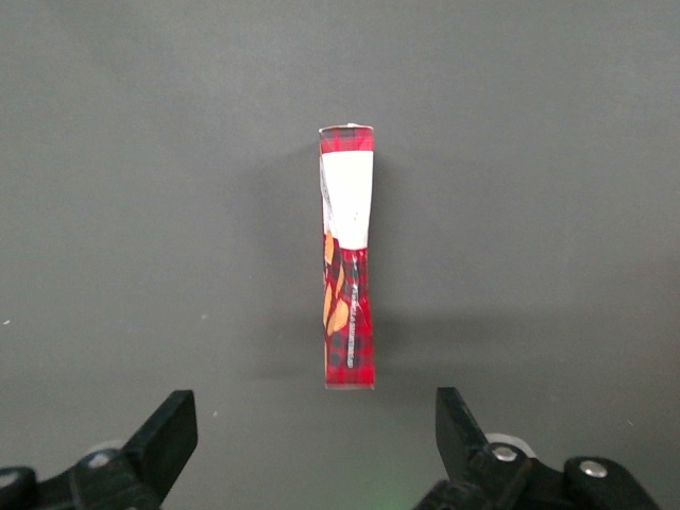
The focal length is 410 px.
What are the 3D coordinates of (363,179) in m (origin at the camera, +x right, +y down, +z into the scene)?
(0.016, -0.062, 0.313)

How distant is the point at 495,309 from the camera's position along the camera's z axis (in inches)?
17.29

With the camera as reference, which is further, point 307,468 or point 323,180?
point 307,468

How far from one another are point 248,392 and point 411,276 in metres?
0.22

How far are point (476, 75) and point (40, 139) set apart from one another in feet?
1.42

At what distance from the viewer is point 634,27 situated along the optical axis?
38.9cm

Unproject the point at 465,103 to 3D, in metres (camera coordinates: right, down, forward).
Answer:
(0.120, -0.154, 0.402)

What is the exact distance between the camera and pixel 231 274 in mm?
432

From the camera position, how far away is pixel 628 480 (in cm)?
9.3

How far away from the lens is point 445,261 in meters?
0.43

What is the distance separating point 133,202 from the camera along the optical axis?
41.9cm

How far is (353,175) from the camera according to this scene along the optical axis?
311 mm

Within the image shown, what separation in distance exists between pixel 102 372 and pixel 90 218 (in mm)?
170

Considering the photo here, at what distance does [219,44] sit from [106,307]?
0.29 meters

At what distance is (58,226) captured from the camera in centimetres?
42.3

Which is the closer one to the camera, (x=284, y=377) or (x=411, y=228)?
(x=411, y=228)

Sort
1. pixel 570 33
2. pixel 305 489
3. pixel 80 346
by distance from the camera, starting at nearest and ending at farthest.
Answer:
pixel 570 33, pixel 80 346, pixel 305 489

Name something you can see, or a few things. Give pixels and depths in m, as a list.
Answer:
- bare desk (159, 214): 0.421 m
- box (349, 258): 0.321 m
